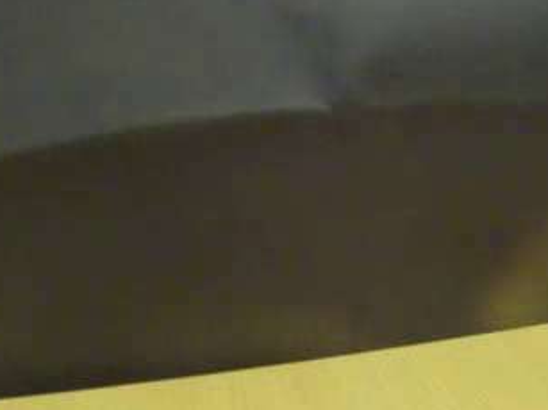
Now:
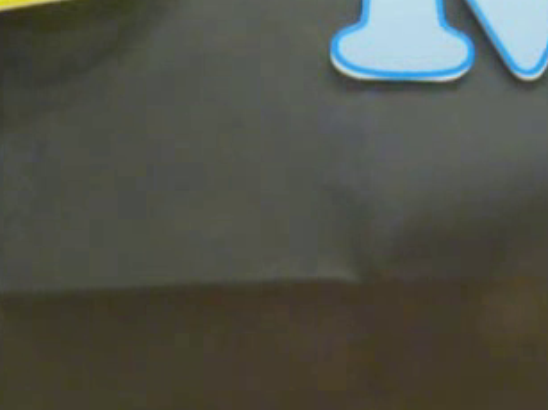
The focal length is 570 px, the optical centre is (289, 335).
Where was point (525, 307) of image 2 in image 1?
[533, 150]
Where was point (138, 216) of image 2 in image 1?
[49, 66]
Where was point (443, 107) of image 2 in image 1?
out of view
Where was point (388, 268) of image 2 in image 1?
[365, 102]
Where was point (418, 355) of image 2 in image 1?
[411, 210]
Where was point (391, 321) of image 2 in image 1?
[375, 168]
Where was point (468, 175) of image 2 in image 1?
out of view
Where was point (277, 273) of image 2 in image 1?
[227, 116]
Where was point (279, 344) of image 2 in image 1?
[238, 205]
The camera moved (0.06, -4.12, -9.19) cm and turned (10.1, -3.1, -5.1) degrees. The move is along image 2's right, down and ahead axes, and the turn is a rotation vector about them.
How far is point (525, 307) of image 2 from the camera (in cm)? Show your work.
Same point in image 1: (533, 150)
Lens distortion: too large to triangulate
Depth: about 46.7 cm
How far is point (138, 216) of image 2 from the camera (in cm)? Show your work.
Same point in image 1: (49, 66)
Lens distortion: too large to triangulate
Depth: about 42.5 cm
